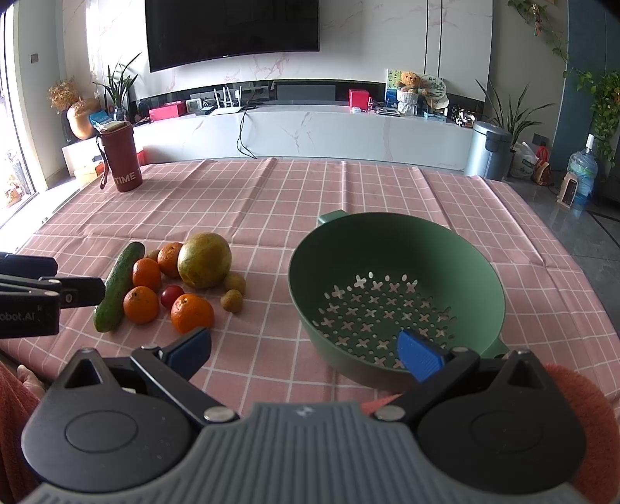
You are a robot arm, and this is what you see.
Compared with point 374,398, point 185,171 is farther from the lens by 399 mm.
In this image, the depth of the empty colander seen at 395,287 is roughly 333 mm.
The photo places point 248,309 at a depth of 313 mm.
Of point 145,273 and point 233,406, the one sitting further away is point 145,273.
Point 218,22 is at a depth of 1317 mm.
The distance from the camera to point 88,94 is 1635 mm.
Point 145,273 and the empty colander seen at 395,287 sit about 298 mm from each other.
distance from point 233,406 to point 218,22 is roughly 2036 mm
